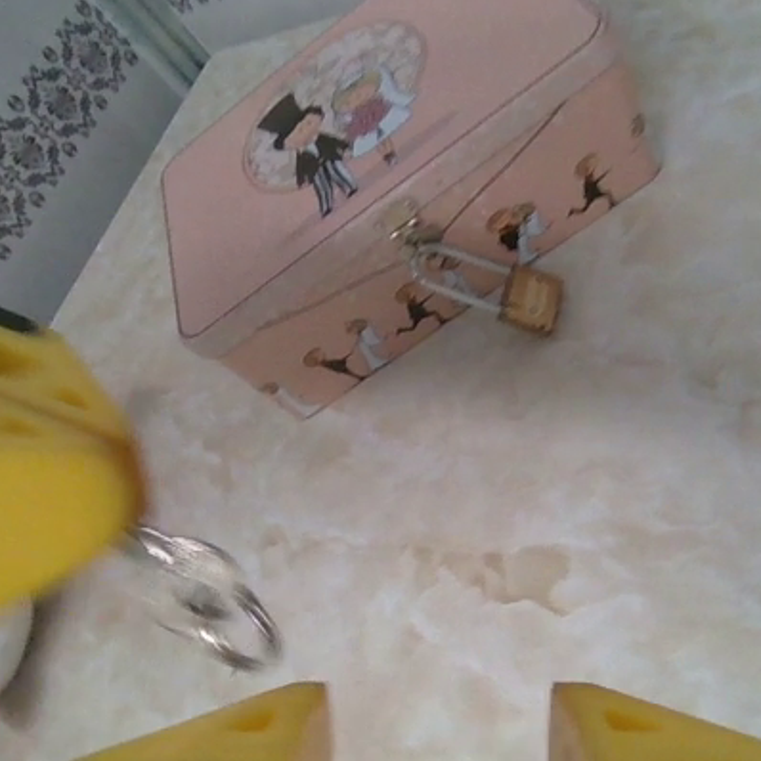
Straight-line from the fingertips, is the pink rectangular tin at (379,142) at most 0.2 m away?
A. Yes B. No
B. No
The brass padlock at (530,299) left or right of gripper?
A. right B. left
A. right
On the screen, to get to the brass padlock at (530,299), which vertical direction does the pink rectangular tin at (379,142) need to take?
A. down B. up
A. down
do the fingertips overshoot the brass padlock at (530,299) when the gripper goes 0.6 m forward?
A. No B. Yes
B. Yes
